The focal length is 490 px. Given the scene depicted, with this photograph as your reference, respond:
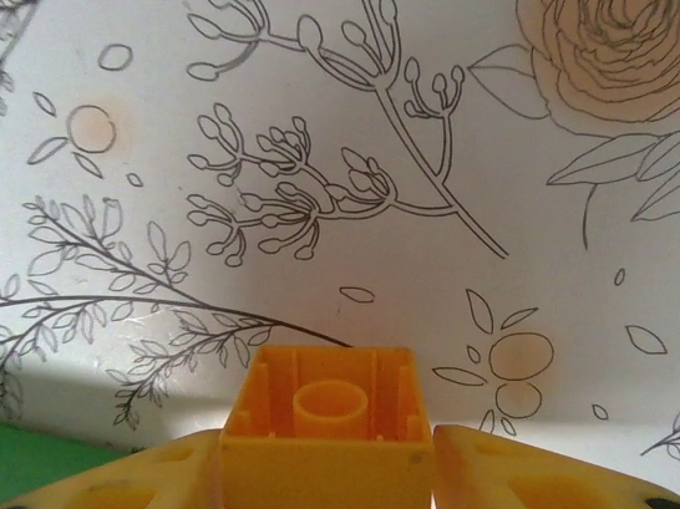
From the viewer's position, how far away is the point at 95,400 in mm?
105

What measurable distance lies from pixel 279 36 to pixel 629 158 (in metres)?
0.065

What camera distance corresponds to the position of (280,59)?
85mm

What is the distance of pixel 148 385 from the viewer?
4.07 inches

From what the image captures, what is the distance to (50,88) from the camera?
88mm

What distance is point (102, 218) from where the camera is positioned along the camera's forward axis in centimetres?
9.4

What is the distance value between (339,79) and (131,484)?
7.3cm

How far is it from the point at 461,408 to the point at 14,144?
0.103 metres

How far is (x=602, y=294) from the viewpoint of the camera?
0.310 ft

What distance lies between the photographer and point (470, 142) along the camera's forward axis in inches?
3.46

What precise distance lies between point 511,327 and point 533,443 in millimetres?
28

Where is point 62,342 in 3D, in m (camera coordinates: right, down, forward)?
(-0.059, 0.019, 0.101)

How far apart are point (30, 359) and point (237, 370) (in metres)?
0.046

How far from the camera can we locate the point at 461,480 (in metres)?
0.075

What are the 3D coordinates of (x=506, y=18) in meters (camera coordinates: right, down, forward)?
(0.028, -0.040, 0.082)

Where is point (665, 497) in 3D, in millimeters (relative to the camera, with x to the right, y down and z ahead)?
(43, 32, 64)

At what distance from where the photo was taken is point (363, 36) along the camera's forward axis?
0.084m

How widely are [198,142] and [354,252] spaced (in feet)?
0.116
